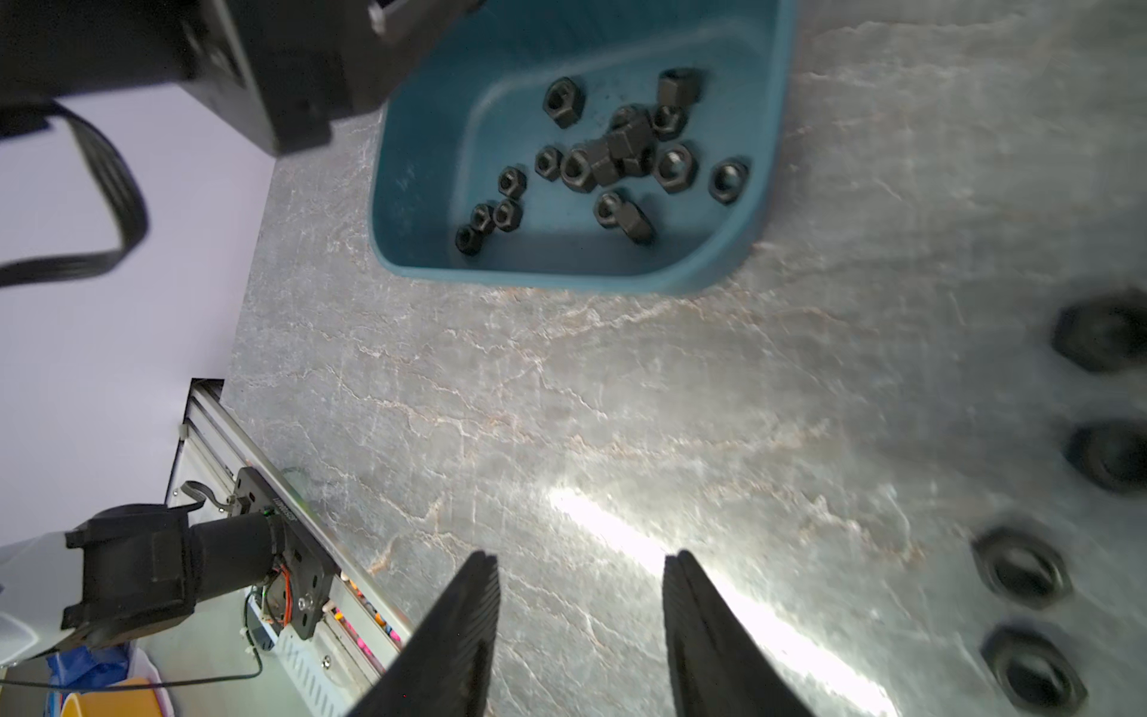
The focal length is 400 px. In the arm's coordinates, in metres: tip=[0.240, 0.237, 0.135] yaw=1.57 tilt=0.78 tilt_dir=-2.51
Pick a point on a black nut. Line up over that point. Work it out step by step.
Black nut: pixel (1021, 566)
Spot straight below the gripper: (701, 493)
Offset right in the image ≈ 0.109 m
Offset up in the image ≈ -0.011 m
Image right, in the arm's axes = (cos(yaw), sin(yaw)) = (cos(1.57), sin(1.57)) = (0.001, 1.000)
Image up, in the arm's axes = (-sin(yaw), cos(yaw)) = (-1.000, 0.001)
Move = offset right · image right + offset up · image up = 0.109 · (0.001, 1.000) + (-0.011) · (-1.000, 0.001) = (0.011, 0.109) m
Goal = tip + move = (0.240, 0.237) + (0.011, 0.109) = (0.251, 0.346) m
Length of the move = √(0.011² + 0.109²) = 0.110 m
Lined up before the move (within 0.02 m)? 0.110 ≥ 0.02, so no
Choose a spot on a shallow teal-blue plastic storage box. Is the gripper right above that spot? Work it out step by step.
Shallow teal-blue plastic storage box: pixel (468, 123)
Spot straight below the gripper: (701, 493)
Offset right in the image ≈ -0.154 m
Offset up in the image ≈ 0.230 m
Image right, in the arm's axes = (cos(yaw), sin(yaw)) = (cos(1.57), sin(1.57)) = (0.001, 1.000)
Image up, in the arm's axes = (-sin(yaw), cos(yaw)) = (-1.000, 0.001)
Move = offset right · image right + offset up · image up = -0.154 · (0.001, 1.000) + 0.230 · (-1.000, 0.001) = (-0.230, -0.154) m
Goal = tip + move = (0.240, 0.237) + (-0.230, -0.154) = (0.010, 0.083) m
Length of the move = √((-0.230)² + (-0.154)²) = 0.277 m
Lined up (within 0.02 m)? 0.277 ≥ 0.02, so no
